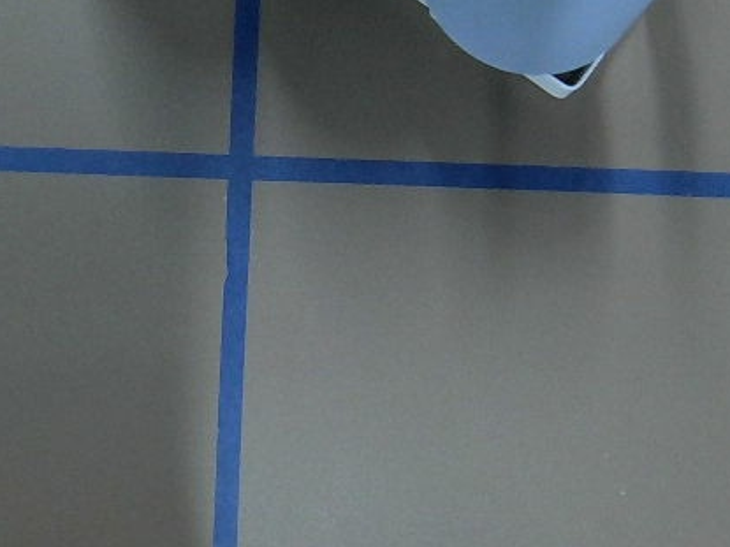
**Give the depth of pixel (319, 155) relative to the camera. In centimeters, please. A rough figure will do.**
I'd estimate 33 centimeters.

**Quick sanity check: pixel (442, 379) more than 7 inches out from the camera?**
Yes.

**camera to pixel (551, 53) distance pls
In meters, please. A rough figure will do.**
Close to 0.26 meters.

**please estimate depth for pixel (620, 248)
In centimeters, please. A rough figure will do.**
Estimated at 34 centimeters.

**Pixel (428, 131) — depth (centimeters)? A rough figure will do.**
Close to 33 centimeters.

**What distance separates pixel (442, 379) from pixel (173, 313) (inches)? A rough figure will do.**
About 4 inches, straight-line.

